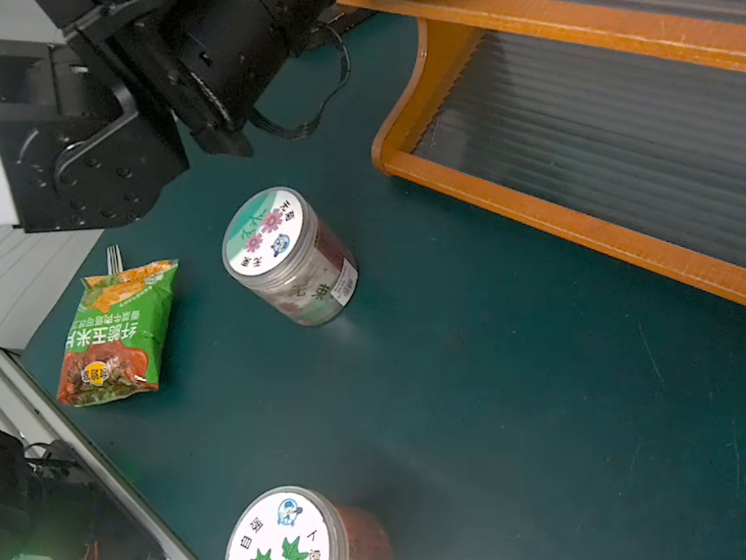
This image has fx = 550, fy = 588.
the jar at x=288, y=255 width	0.078 meters
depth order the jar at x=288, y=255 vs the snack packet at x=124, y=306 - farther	The snack packet
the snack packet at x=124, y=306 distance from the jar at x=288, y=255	0.237 meters
